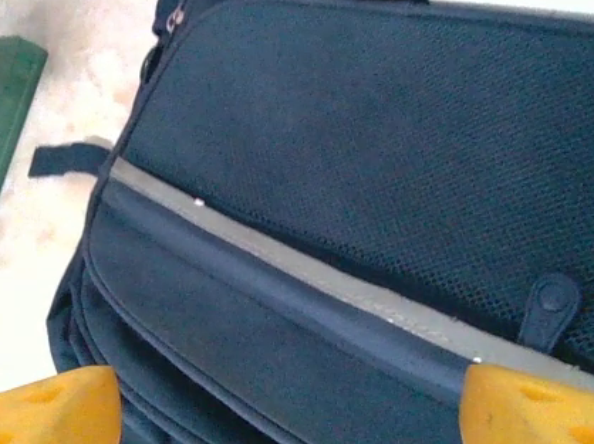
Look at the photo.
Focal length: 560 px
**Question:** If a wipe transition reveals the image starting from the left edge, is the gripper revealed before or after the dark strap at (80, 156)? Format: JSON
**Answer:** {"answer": "after"}

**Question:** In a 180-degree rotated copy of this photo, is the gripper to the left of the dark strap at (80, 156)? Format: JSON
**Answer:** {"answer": "yes"}

